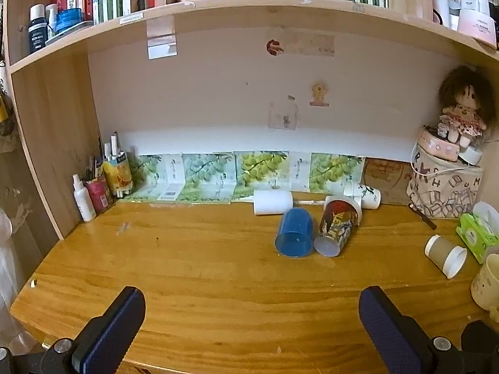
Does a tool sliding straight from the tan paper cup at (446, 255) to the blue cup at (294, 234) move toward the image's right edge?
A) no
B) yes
A
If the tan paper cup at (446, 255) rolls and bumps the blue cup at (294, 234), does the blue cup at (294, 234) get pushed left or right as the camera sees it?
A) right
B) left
B
